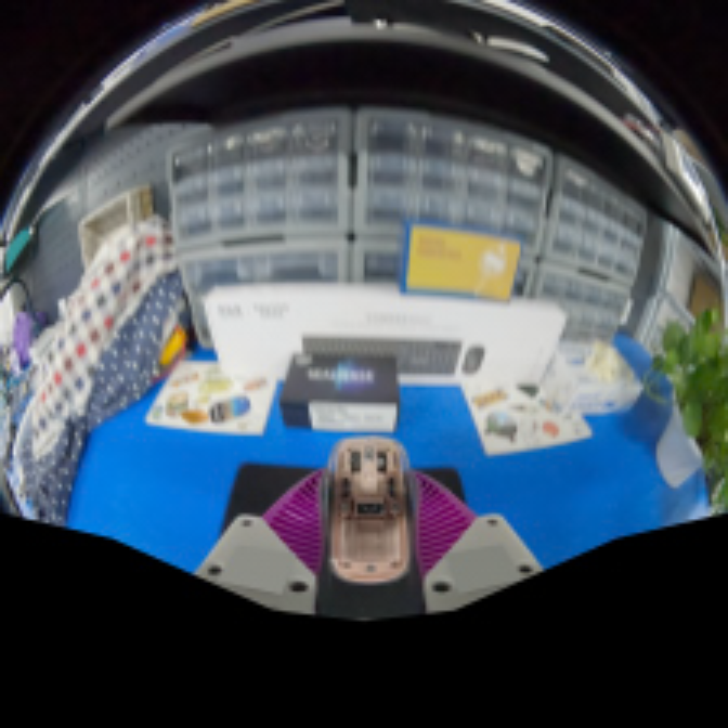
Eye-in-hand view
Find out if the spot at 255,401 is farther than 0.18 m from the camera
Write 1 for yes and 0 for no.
1
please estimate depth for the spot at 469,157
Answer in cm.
28.6
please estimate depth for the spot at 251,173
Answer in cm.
30.6
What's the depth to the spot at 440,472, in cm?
31.0
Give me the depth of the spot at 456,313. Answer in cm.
36.2
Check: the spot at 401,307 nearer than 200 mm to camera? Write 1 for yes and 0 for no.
0
